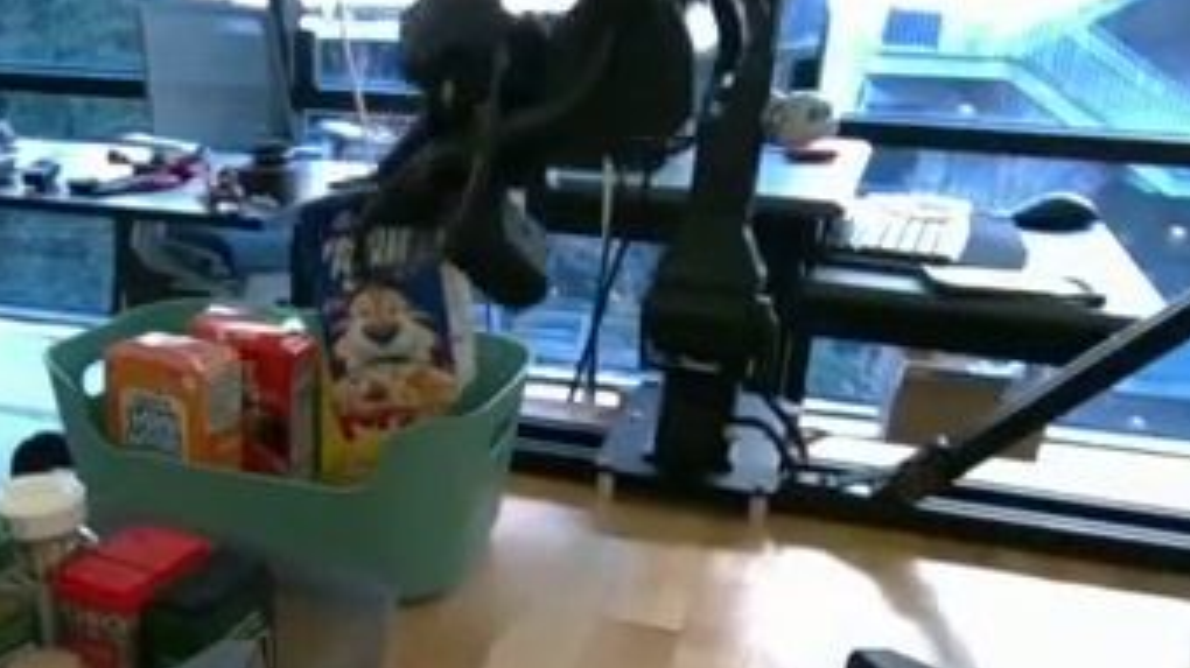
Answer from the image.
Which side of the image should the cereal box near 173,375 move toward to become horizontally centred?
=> right
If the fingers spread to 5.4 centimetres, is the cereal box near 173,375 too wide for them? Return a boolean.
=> True
